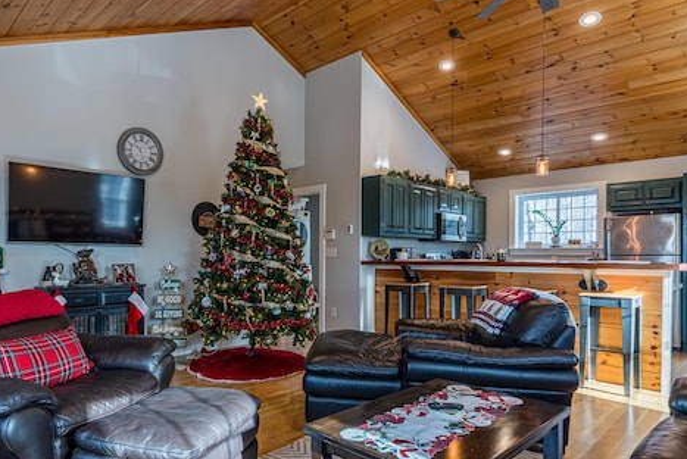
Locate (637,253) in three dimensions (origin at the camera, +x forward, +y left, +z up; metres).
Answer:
(6.33, -3.70, -0.33)

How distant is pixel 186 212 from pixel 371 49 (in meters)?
3.04

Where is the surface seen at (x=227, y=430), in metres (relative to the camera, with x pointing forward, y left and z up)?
(1.85, 0.49, -0.84)

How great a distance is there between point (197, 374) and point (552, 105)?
5292 millimetres

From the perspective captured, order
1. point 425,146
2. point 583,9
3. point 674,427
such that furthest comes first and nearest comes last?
point 425,146
point 583,9
point 674,427

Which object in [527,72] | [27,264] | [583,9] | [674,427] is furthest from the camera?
[527,72]

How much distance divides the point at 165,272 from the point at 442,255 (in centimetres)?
426

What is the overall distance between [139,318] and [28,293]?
1978 mm

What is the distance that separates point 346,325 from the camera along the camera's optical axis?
5832mm

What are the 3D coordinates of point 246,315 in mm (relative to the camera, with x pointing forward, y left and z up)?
(4436, 962, -849)

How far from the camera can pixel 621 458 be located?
276cm

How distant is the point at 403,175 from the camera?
6.24 metres

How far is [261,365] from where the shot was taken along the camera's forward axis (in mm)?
4529

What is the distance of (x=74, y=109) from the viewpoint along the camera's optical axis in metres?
4.36

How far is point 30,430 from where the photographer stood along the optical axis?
1587 millimetres

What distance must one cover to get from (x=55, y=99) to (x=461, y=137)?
5408 millimetres

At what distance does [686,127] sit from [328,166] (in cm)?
426

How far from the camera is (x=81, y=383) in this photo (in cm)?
219

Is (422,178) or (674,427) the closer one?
(674,427)

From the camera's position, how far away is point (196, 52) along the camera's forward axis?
5.41 metres

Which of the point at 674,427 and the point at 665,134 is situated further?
the point at 665,134

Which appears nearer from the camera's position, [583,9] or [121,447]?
[121,447]

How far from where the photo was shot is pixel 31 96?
159 inches
